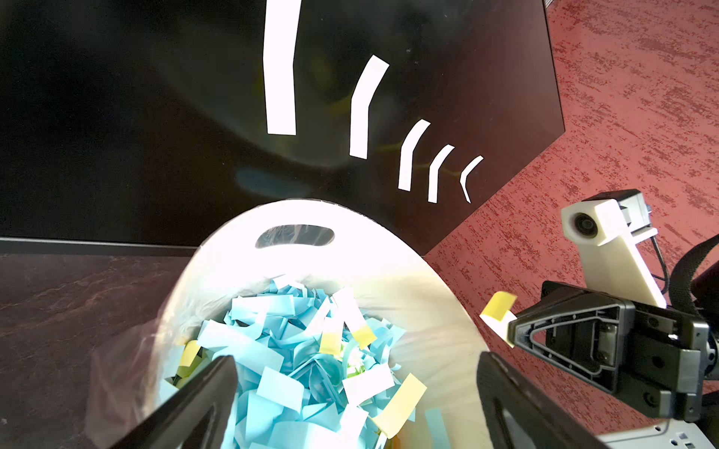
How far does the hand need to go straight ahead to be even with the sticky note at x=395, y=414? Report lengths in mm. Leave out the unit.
61

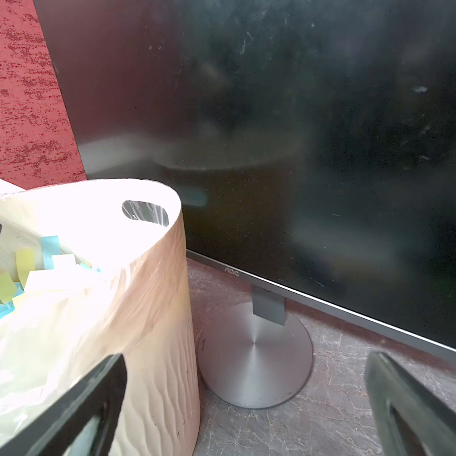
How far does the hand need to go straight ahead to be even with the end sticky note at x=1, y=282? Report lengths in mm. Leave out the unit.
179

